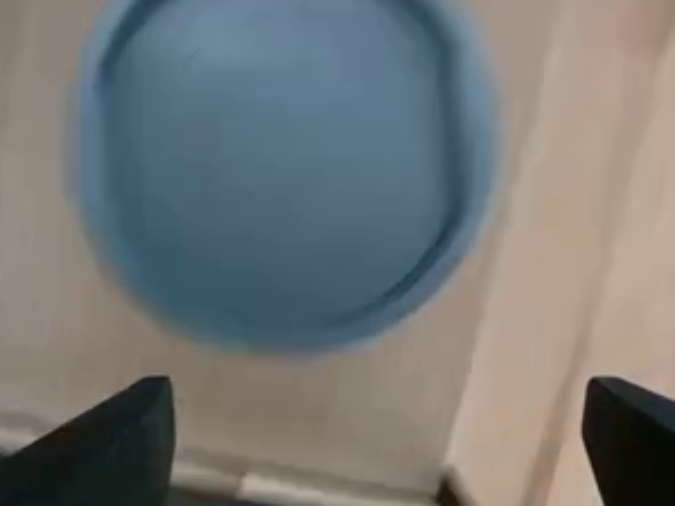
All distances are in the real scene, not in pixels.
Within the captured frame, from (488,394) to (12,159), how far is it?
23.8 cm

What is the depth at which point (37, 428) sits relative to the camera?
0.533 feet

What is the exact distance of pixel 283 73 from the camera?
0.115 meters

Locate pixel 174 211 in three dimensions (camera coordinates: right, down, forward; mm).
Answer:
(-26, -6, 115)

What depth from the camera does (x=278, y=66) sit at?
11.5cm

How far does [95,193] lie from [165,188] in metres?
0.011

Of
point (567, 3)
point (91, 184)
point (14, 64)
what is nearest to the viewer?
point (91, 184)

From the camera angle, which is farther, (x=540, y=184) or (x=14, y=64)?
(x=540, y=184)

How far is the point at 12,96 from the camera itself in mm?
157

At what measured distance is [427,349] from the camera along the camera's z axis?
0.170m

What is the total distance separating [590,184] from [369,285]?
236 millimetres

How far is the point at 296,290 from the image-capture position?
11.7 cm

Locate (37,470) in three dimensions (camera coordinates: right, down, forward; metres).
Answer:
(-0.030, 0.022, 0.072)

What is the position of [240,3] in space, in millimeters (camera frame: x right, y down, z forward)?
(-15, -38, 113)

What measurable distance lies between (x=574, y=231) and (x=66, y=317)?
0.236 m

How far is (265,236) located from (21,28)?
0.267 ft

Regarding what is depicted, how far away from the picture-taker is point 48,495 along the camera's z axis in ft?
0.219

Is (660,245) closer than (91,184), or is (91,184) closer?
(91,184)

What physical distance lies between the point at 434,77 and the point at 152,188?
0.154 ft

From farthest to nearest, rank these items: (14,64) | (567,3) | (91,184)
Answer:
(567,3) > (14,64) > (91,184)

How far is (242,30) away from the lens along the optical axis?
114 mm

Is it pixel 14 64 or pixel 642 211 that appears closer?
pixel 14 64

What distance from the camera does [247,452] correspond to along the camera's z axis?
0.168m
